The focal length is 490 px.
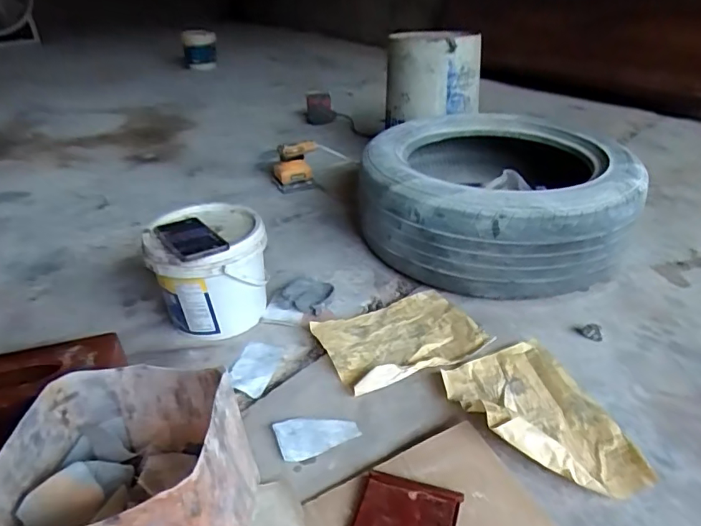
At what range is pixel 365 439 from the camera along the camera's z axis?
26.71 inches

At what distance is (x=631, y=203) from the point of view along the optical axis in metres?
0.872

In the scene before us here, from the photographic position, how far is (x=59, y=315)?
3.014 feet

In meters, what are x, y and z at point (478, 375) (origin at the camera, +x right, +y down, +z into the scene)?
(0.200, 0.176, 0.773)

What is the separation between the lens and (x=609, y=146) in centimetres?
102.9

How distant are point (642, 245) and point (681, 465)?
572 mm

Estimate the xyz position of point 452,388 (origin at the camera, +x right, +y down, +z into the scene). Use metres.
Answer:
(0.157, 0.194, 0.761)

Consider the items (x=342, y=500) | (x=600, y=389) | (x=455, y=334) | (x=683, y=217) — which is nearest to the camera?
(x=342, y=500)

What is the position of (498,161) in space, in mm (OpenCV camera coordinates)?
(397, -272, 1321)

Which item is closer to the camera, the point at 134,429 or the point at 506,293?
the point at 134,429

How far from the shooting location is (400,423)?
0.703 meters

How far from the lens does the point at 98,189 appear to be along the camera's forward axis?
4.747 feet

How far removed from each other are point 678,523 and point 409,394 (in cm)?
35.8

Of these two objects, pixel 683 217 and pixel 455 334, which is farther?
pixel 683 217

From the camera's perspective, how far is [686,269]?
1.007 metres

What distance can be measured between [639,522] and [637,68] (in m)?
1.542

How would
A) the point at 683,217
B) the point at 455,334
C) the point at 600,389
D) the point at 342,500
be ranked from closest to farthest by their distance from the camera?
1. the point at 342,500
2. the point at 600,389
3. the point at 455,334
4. the point at 683,217

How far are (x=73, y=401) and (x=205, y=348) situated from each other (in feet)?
0.953

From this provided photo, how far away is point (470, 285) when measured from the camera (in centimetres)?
90.8

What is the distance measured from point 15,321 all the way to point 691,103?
2.016 metres

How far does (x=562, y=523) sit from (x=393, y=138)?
2.715ft

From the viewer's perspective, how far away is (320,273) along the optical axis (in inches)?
40.62

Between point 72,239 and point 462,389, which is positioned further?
point 72,239
